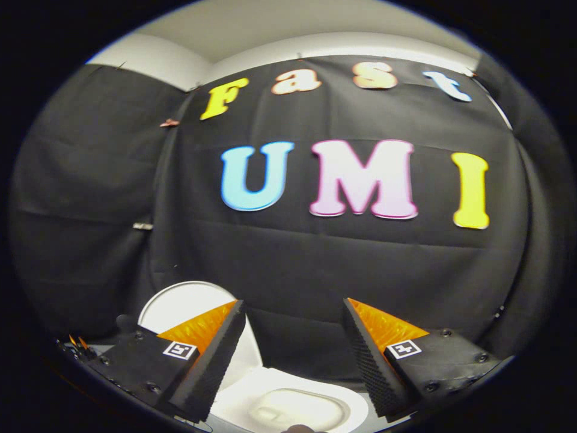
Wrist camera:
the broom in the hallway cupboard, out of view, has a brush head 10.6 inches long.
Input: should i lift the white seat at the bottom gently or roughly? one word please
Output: gently
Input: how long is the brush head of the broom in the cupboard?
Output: the broom's brush head is 10.6 inches long.
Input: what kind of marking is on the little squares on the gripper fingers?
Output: a black and white square marker
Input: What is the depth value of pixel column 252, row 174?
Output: Around 0.807 m.
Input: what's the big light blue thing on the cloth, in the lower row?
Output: it's a cutout of the letter u.
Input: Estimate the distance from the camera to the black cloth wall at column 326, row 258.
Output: Estimated at 0.655 m.
